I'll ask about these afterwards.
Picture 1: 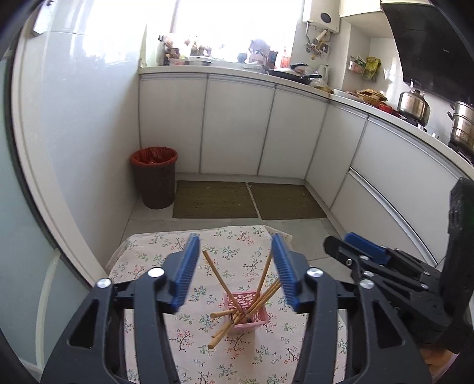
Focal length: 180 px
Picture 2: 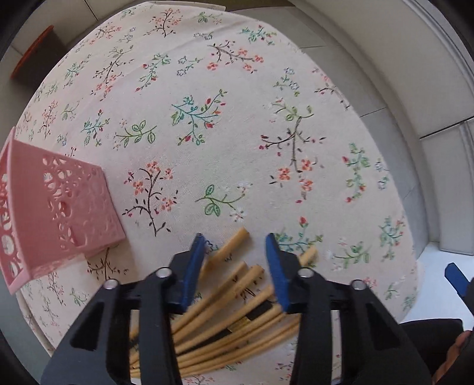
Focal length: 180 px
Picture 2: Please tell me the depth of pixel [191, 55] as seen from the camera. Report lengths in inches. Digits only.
5.5

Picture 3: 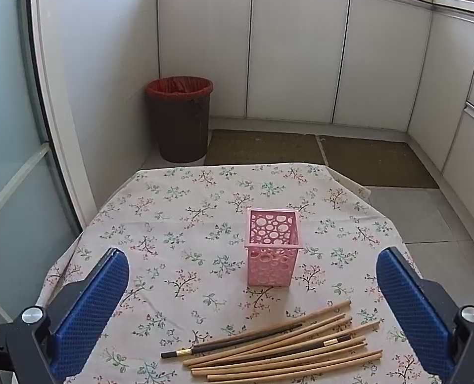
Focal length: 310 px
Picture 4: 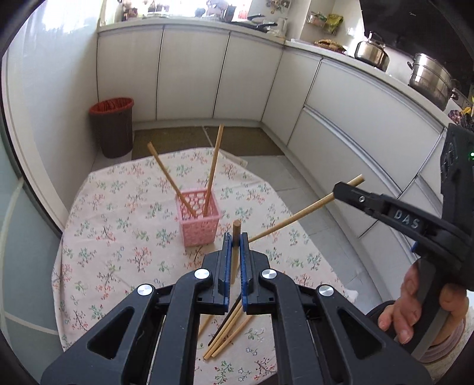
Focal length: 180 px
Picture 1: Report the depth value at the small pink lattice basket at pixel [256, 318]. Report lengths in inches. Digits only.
12.3

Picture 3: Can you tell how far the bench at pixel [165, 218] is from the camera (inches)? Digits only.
22.9

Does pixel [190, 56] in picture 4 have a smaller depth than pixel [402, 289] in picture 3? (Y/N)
N

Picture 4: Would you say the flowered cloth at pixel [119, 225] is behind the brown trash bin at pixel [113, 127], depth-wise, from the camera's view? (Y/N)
N

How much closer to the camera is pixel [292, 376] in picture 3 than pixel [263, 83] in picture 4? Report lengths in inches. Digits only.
31.5

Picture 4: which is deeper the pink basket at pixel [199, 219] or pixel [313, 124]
pixel [313, 124]

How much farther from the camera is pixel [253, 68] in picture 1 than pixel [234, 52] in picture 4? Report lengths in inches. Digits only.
12.1

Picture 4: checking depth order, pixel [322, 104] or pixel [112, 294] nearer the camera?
pixel [112, 294]

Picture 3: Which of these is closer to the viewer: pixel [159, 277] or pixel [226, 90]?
pixel [159, 277]

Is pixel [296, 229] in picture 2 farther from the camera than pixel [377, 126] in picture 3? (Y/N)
N

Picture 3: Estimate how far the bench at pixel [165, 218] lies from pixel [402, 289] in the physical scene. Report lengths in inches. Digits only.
20.8

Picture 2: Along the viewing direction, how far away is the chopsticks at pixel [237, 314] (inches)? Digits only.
4.8

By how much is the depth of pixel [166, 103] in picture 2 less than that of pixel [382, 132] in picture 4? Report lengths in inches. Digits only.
16.1

